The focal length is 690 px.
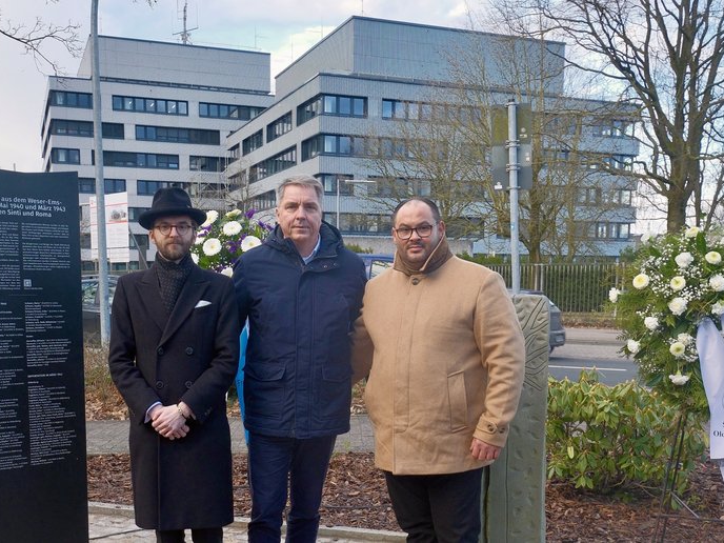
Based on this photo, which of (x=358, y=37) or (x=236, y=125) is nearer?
(x=358, y=37)

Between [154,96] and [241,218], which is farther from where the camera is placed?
[154,96]

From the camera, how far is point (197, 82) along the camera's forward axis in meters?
70.7

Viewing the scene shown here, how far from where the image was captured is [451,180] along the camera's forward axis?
23.6m

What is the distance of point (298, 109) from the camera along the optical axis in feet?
164

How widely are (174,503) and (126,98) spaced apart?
69119 millimetres

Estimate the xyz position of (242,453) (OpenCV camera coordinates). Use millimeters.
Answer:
(-1111, 1689, 6428)

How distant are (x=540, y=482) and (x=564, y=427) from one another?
1.11 meters

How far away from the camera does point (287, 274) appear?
3418mm

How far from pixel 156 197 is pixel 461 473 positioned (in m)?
1.99

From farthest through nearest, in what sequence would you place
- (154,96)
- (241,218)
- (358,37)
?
(154,96) > (358,37) > (241,218)

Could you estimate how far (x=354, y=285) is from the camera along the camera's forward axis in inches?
137

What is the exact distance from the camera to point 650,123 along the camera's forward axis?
19317 millimetres

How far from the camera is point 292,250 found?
344cm

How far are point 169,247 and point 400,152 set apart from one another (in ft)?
81.1

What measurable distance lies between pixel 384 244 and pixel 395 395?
39.2 metres

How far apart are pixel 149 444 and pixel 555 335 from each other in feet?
41.6

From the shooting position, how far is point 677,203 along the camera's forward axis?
18.9 m

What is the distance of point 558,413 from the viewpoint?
4.70 metres

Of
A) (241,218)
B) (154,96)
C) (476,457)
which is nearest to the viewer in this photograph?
(476,457)

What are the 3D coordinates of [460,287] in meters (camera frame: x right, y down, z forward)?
(0.44, 0.07, 3.04)

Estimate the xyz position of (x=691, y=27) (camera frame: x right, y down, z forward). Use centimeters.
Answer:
(907, -670, 1887)

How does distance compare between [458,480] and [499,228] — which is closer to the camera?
[458,480]
